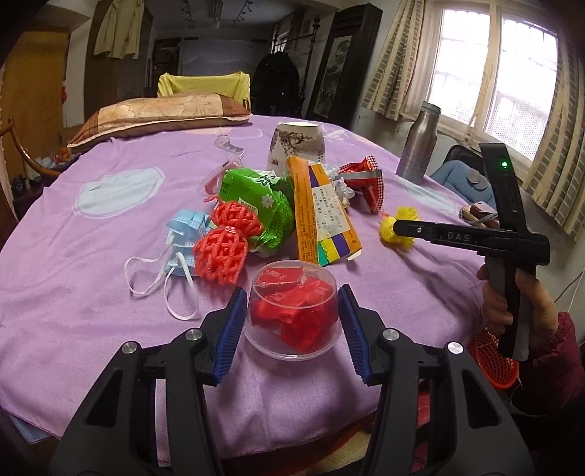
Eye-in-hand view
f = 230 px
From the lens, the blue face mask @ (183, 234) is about 169 millimetres away.
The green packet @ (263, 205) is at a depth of 200 millimetres.
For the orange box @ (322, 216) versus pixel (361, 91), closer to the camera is the orange box @ (322, 216).
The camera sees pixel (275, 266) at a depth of 130 millimetres.
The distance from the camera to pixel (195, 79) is 1022 millimetres.
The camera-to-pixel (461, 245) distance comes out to 153 millimetres.
